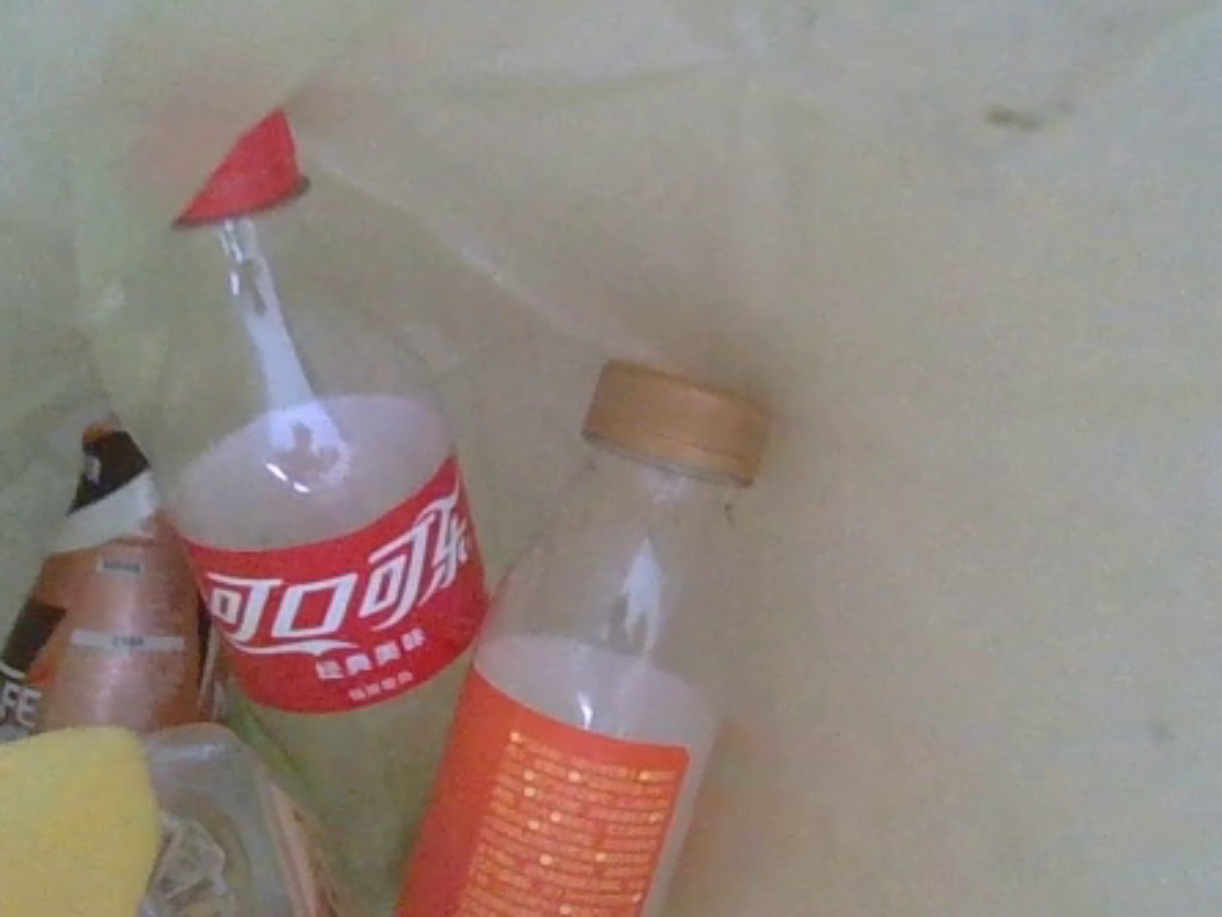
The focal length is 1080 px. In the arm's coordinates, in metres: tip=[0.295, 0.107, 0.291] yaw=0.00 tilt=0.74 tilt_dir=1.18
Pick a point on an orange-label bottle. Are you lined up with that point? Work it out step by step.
Orange-label bottle: pixel (564, 814)
Where the gripper would land, going straight down: (466, 688)
Gap right in the picture ≈ 0.018 m
Gap up in the picture ≈ -0.023 m
Picture right, in the arm's axes = (cos(yaw), sin(yaw)) = (cos(0.00), sin(0.00)) = (1.000, 0.000)
Picture up, in the arm's axes = (-sin(yaw), cos(yaw)) = (0.000, 1.000)
Move = gap right · picture right + gap up · picture up = 0.018 · (1.000, 0.000) + (-0.023) · (0.000, 1.000) = (0.018, -0.023) m
New position = tip + move = (0.295, 0.107) + (0.018, -0.023) = (0.313, 0.084) m
Length of the move = √(0.018² + (-0.023)²) = 0.029 m
Lined up (within 0.02 m)? 0.029 ≥ 0.02, so no
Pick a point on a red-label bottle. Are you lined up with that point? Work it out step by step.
Red-label bottle: pixel (328, 577)
Where the gripper would land, going straight down: (466, 688)
Gap right in the picture ≈ -0.028 m
Gap up in the picture ≈ 0.022 m
Picture right, in the arm's axes = (cos(yaw), sin(yaw)) = (cos(0.00), sin(0.00)) = (1.000, 0.000)
Picture up, in the arm's axes = (-sin(yaw), cos(yaw)) = (0.000, 1.000)
Move = gap right · picture right + gap up · picture up = -0.028 · (1.000, 0.000) + 0.022 · (0.000, 1.000) = (-0.028, 0.022) m
New position = tip + move = (0.295, 0.107) + (-0.028, 0.022) = (0.267, 0.129) m
Length of the move = √((-0.028)² + 0.022²) = 0.036 m
Lined up (within 0.02 m)? 0.036 ≥ 0.02, so no
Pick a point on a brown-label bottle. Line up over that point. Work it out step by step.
Brown-label bottle: pixel (102, 621)
Where the gripper would land, going straight down: (466, 688)
Gap right in the picture ≈ -0.080 m
Gap up in the picture ≈ 0.013 m
Picture right, in the arm's axes = (cos(yaw), sin(yaw)) = (cos(0.00), sin(0.00)) = (1.000, 0.000)
Picture up, in the arm's axes = (-sin(yaw), cos(yaw)) = (0.000, 1.000)
Move = gap right · picture right + gap up · picture up = -0.080 · (1.000, 0.000) + 0.013 · (0.000, 1.000) = (-0.080, 0.013) m
New position = tip + move = (0.295, 0.107) + (-0.080, 0.013) = (0.215, 0.120) m
Length of the move = √((-0.080)² + 0.013²) = 0.081 m
Lined up already (within 0.02 m)? 0.081 ≥ 0.02, so no
